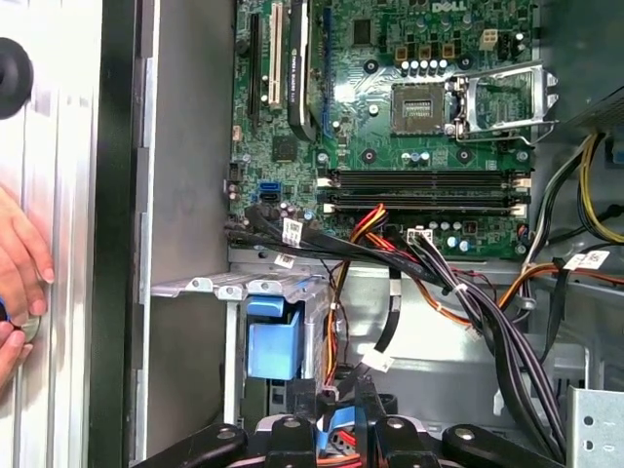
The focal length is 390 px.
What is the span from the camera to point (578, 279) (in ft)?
0.751

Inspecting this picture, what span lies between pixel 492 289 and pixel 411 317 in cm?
6.8

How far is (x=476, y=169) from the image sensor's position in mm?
302

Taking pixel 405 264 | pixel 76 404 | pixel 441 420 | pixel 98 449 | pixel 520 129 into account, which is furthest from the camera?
pixel 76 404

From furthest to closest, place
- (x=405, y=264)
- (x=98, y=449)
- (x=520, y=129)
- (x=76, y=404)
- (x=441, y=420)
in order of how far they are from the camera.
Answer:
(x=76, y=404)
(x=441, y=420)
(x=520, y=129)
(x=405, y=264)
(x=98, y=449)

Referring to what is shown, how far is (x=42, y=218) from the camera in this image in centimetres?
39.1

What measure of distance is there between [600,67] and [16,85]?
49.8 centimetres

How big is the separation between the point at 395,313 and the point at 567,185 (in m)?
0.168

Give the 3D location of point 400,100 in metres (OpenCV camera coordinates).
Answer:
(0.073, -0.111, 0.311)

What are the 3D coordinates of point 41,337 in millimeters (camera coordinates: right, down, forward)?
(-274, 102, 390)

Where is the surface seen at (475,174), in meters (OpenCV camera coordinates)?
(0.128, -0.049, 0.298)

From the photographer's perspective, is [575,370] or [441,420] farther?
[441,420]

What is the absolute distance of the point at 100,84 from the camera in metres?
0.184

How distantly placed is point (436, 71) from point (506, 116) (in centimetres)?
6.5

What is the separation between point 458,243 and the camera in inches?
11.91

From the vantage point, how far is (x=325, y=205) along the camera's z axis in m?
0.300

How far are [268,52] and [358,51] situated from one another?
2.98 inches

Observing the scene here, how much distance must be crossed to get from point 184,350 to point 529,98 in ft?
1.032

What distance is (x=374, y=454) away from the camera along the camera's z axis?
0.106m

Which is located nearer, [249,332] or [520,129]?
[249,332]

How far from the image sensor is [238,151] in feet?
1.098

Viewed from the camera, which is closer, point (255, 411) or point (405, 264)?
point (255, 411)

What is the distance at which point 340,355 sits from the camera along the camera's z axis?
33.2 cm
